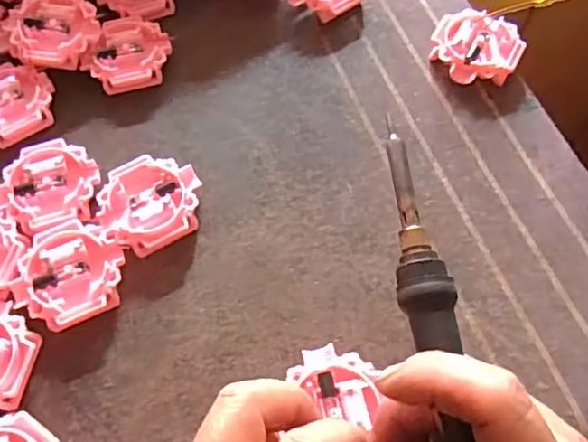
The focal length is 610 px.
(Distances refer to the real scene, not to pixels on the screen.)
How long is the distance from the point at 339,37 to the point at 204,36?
89 mm

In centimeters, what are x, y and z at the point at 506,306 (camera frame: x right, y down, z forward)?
(10.6, 4.2, 31.1)

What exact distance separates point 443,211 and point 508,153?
0.180ft

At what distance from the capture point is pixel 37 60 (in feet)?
1.181

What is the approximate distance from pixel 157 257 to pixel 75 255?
41 millimetres

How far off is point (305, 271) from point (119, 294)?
9.6 centimetres

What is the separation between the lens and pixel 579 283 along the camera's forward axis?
1.032ft

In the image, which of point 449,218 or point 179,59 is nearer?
point 449,218

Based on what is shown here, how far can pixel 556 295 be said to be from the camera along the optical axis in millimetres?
312

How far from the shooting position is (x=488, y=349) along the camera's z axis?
0.300 meters

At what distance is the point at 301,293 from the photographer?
31.6 centimetres

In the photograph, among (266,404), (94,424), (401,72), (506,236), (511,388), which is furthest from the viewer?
(401,72)

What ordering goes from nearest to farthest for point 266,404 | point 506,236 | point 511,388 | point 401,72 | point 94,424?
point 511,388, point 266,404, point 94,424, point 506,236, point 401,72

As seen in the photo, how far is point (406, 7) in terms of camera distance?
40.2 centimetres

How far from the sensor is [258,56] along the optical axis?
0.385 metres

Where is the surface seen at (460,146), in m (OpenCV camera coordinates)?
(0.096, -0.043, 0.352)

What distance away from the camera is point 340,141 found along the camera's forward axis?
13.99 inches

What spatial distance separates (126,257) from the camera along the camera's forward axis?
31.9cm

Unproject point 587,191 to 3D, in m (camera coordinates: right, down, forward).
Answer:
(0.162, -0.017, 0.339)

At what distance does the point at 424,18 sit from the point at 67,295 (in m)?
0.279

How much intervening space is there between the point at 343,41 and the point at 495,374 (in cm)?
25.1

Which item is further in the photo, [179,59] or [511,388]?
[179,59]

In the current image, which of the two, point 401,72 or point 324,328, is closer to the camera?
point 324,328
